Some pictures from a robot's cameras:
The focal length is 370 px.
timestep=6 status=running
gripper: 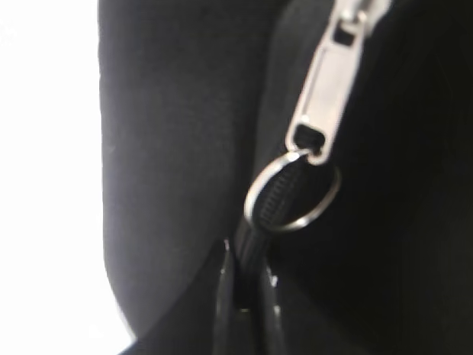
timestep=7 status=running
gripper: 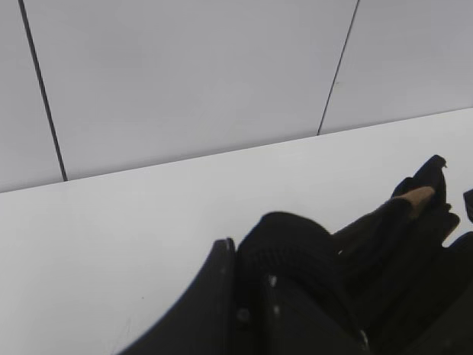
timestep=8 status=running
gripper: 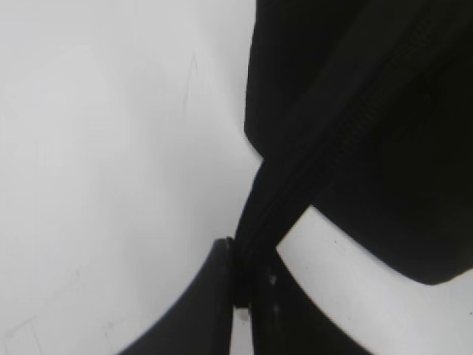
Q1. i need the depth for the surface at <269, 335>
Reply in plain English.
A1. The distance from the camera to the surface at <269, 335> is 7 cm.

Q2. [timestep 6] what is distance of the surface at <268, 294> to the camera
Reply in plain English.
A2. The distance from the camera to the surface at <268, 294> is 9 cm.

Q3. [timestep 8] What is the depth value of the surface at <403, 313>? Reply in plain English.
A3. The surface at <403, 313> sits 25 cm from the camera.

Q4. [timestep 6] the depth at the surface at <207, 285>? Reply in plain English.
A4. From the lens, the surface at <207, 285> is about 9 cm away.

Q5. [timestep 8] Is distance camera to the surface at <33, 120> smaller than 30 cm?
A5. Nope.

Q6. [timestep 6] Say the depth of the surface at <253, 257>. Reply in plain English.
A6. Seen from the camera, the surface at <253, 257> lies at a depth of 10 cm.

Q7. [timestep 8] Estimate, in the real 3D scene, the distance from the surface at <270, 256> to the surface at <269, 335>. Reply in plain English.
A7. The vector from the surface at <270, 256> to the surface at <269, 335> has a length of 3 cm.

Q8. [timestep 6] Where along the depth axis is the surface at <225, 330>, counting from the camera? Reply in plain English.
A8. The range from the camera to the surface at <225, 330> is 7 cm.

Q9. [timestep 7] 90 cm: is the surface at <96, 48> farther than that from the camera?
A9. Nope.

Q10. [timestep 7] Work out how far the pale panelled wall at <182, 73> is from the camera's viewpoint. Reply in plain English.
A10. The depth of the pale panelled wall at <182, 73> is 46 cm.

